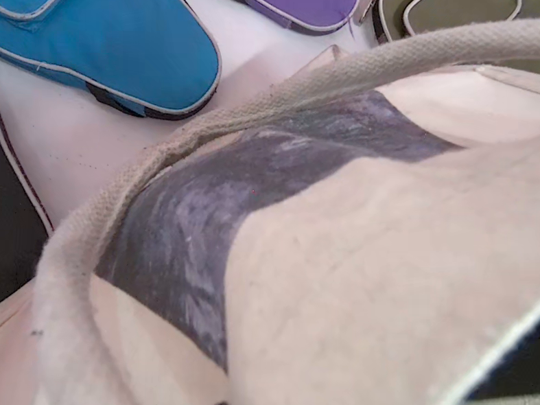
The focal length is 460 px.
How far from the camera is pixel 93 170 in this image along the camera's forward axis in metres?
0.404

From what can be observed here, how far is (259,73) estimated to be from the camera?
1.506ft

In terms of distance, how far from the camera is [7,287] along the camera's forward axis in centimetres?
33.8

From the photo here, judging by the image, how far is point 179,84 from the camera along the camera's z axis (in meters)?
0.409

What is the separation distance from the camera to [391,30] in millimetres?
474

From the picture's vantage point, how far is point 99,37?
0.404 m

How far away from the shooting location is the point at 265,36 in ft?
1.544

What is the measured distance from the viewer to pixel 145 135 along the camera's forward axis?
42.0 centimetres
